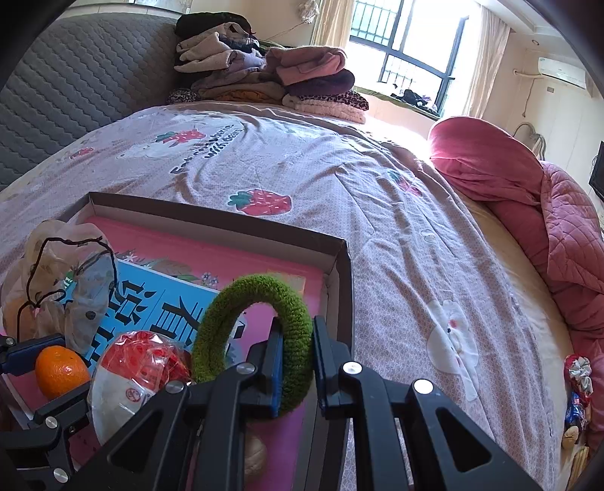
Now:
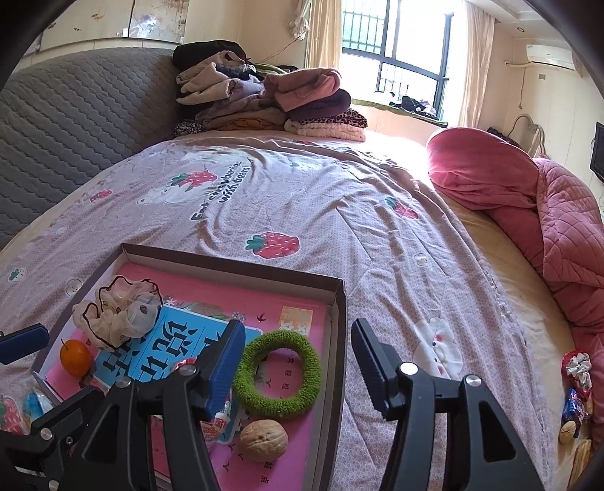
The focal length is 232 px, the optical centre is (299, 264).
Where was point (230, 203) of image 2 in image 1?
[216, 159]
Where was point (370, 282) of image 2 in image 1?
[373, 252]
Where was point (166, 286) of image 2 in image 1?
[129, 240]
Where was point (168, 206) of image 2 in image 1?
[148, 160]
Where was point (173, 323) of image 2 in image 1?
[128, 283]
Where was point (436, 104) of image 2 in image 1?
[438, 101]
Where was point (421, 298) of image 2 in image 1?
[431, 276]
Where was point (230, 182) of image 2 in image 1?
[219, 140]
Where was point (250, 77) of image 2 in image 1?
[252, 51]
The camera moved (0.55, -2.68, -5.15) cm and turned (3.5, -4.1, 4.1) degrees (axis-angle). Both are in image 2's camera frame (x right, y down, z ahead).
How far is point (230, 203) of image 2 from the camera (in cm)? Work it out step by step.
In image 1: (216, 159)
Lens distortion: too large to triangulate
Depth ≈ 39.1 cm
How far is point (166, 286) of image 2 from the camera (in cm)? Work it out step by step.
In image 1: (129, 240)
Lens distortion: too large to triangulate
Depth ≈ 24.5 cm
